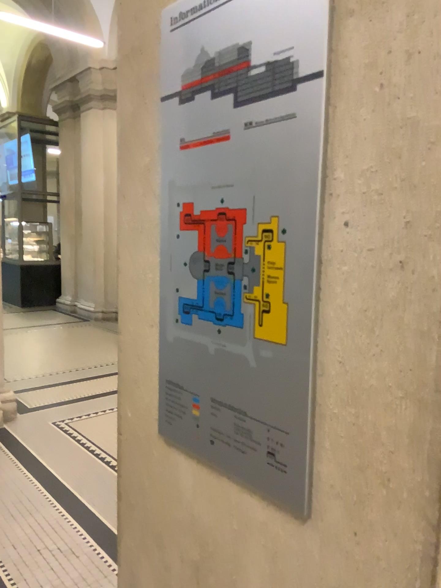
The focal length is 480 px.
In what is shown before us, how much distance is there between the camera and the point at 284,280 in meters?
0.78

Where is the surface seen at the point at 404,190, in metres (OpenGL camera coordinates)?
(0.24, 0.13, -0.63)

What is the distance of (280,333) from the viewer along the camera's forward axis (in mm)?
795

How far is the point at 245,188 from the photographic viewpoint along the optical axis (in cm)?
84

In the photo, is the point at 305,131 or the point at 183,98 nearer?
the point at 305,131

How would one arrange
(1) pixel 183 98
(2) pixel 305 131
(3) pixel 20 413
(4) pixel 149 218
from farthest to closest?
(3) pixel 20 413 > (4) pixel 149 218 > (1) pixel 183 98 > (2) pixel 305 131

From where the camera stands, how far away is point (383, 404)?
0.67m

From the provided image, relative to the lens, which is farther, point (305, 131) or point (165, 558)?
point (165, 558)

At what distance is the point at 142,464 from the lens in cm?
118

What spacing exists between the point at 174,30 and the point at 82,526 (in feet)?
8.50

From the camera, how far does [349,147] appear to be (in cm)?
69

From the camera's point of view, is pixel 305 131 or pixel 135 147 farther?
pixel 135 147

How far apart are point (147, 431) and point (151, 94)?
77 cm

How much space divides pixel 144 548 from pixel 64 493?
208 cm

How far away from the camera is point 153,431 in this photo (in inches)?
44.2

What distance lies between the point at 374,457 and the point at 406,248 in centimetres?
30

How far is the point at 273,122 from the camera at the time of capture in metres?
0.78

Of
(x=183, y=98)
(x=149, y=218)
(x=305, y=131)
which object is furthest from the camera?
(x=149, y=218)

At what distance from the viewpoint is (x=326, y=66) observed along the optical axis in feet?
2.33

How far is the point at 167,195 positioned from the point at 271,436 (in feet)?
1.72

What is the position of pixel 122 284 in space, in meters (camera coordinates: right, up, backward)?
(-0.25, 0.01, -1.22)

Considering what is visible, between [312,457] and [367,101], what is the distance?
538 millimetres

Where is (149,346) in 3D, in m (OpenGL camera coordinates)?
(-0.16, -0.14, -1.12)
